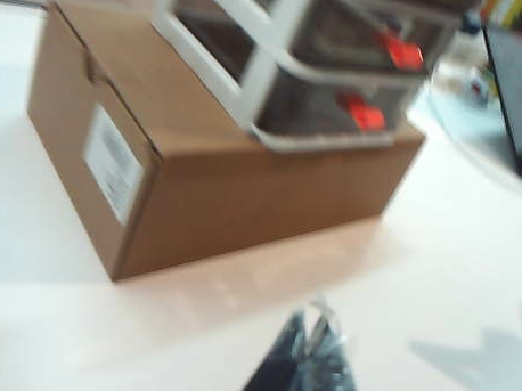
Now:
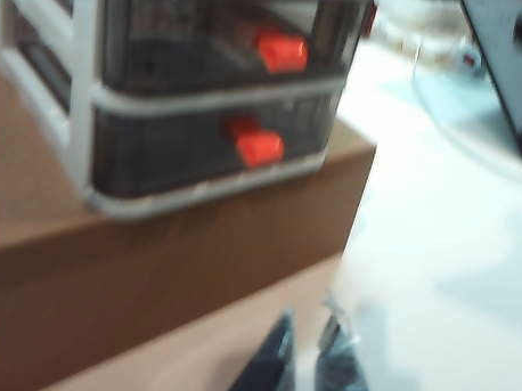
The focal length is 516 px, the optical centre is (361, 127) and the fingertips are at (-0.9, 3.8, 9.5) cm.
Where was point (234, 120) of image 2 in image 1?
[349, 96]
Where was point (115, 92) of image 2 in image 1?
[295, 59]
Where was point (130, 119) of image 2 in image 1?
[301, 79]
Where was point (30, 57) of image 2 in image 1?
[187, 26]
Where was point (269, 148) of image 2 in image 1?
[376, 119]
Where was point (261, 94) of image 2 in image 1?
[377, 80]
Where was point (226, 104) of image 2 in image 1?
[357, 82]
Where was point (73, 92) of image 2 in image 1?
[256, 54]
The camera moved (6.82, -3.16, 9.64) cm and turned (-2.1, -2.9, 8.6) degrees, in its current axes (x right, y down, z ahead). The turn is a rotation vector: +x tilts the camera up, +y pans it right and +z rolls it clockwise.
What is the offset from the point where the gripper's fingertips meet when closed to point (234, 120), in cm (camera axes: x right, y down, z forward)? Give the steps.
In image 1: (349, 96)
Lens distortion: small
Without the rotation = (349, 96) rotated by (2.1, 2.9, -8.6) degrees = (369, 77)
Parallax in x = 369 - 234 = 135 px
Pixels from centre = 369 - 361 = 8 px
Depth = (focal length · move right - pixels from centre · move ahead) / parallax = (516 · 6.82 - 8 · 9.64) / 135 = (3519.12 - 77.12) / 135 = 3442 / 135 = 25.5 cm
Right of the camera = (x - centre x) · depth / focal length = (234 - 361) · 25.5 / 516 = -6.3 cm
Down from the camera = (y - centre y) · depth / focal length = (120 - 127) · 25.5 / 516 = -0.3 cm
Offset = (right, down, depth) - fingertips = (-6.3, -0.3, 25.5) - (-0.9, 3.8, 9.5) = (-5.4, -4.1, 16.0) cm
If I closed now, would that point be between the fingertips? no
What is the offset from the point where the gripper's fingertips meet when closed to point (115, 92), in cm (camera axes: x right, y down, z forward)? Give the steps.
In image 1: (295, 59)
Lens distortion: small
Without the rotation = (295, 59) rotated by (2.1, 2.9, -8.6) degrees = (310, 49)
Parallax in x = 310 - 115 = 195 px
Pixels from centre = 310 - 361 = -51 px
Depth = (focal length · move right - pixels from centre · move ahead) / parallax = (516 · 6.82 - (-51) · 9.64) / 195 = (3519.12 - (-491.64)) / 195 = 4010.76 / 195 = 20.6 cm
Right of the camera = (x - centre x) · depth / focal length = (115 - 361) · 20.6 / 516 = -9.8 cm
Down from the camera = (y - centre y) · depth / focal length = (92 - 127) · 20.6 / 516 = -1.4 cm
Offset = (right, down, depth) - fingertips = (-9.8, -1.4, 20.6) - (-0.9, 3.8, 9.5) = (-8.9, -5.2, 11.1) cm
If I closed now, would that point be between the fingertips? no
